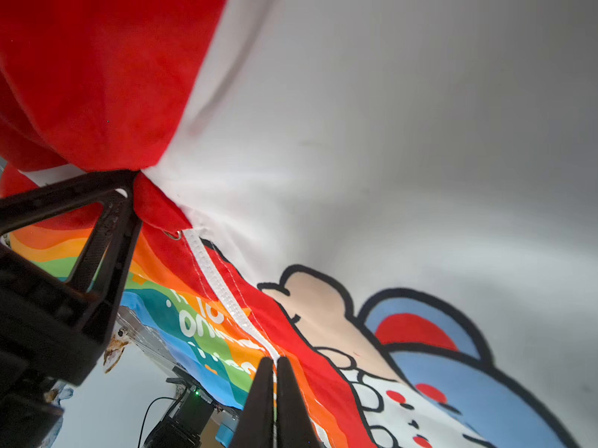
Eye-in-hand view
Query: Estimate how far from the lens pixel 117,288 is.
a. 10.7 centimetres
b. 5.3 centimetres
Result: a.
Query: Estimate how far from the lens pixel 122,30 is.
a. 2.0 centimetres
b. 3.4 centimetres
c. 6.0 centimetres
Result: c.
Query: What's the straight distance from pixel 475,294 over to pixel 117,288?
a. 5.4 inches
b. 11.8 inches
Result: a.
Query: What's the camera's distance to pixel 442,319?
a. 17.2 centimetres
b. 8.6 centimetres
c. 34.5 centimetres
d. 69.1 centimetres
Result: b.
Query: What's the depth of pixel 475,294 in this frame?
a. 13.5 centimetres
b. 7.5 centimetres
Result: b.
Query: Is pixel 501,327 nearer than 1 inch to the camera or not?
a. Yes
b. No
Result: b.
